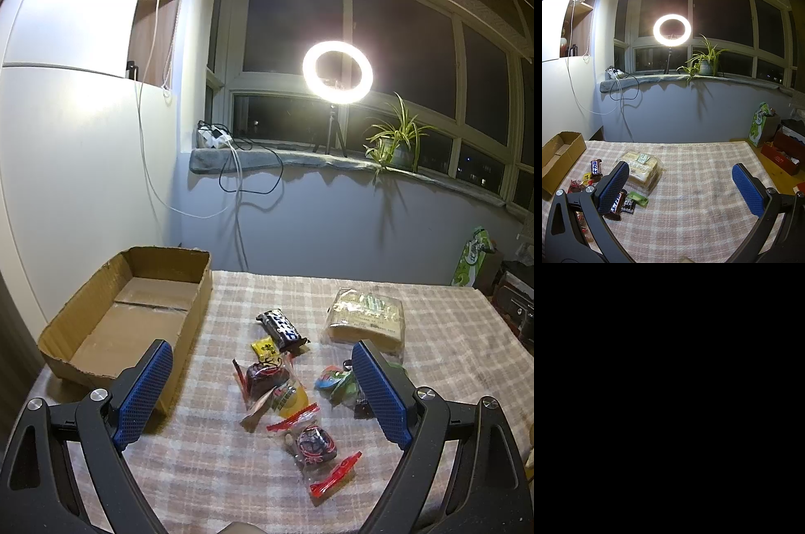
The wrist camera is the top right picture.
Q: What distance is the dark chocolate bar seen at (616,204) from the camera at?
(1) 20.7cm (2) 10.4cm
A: (1) 20.7cm
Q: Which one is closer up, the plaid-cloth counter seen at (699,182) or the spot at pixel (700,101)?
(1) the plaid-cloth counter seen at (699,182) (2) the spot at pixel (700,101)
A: (1) the plaid-cloth counter seen at (699,182)
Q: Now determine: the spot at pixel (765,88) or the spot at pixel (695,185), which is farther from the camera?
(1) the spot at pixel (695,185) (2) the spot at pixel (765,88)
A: (2) the spot at pixel (765,88)
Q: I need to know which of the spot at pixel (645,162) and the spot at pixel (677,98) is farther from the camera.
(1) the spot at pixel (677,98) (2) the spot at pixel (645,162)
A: (1) the spot at pixel (677,98)
